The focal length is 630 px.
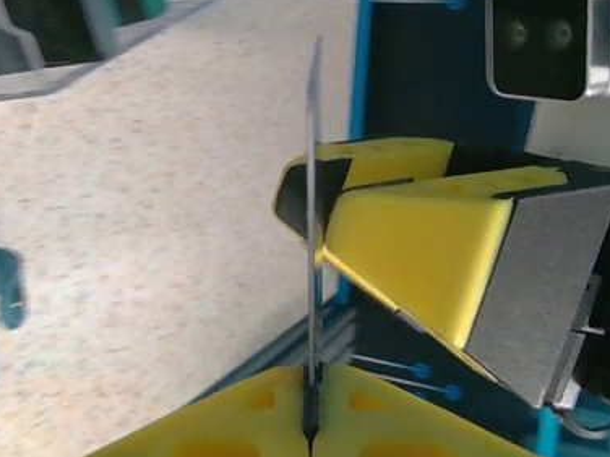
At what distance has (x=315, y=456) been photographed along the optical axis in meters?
0.068

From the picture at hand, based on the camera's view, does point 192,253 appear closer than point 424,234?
No

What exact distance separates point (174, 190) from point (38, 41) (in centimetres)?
17.7

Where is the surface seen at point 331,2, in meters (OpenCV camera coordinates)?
(0.025, -0.215, 0.583)

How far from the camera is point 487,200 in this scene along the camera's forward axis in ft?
0.464

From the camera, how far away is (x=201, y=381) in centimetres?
45.8

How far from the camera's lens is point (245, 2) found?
0.435 m

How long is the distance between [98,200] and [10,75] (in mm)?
84

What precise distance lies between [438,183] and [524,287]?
0.032m

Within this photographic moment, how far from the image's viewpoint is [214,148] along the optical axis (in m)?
0.426

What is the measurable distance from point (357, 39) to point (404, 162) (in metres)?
0.538

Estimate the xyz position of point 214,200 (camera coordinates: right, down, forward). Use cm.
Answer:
(-6.2, -2.0, 43.7)

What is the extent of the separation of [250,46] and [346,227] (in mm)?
329

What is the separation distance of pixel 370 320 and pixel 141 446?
2.354ft

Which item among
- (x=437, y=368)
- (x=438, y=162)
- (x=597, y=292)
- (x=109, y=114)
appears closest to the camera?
(x=597, y=292)

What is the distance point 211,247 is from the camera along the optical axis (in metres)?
0.444

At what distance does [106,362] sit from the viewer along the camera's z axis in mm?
356

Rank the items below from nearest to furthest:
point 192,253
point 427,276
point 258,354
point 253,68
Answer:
point 427,276 → point 192,253 → point 253,68 → point 258,354

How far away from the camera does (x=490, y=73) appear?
0.711ft

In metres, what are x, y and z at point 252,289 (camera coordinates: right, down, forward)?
(-0.042, 0.048, 0.512)

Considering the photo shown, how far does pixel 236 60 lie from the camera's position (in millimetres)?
436

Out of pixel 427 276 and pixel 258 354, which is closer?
pixel 427 276

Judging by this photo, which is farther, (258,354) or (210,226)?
(258,354)
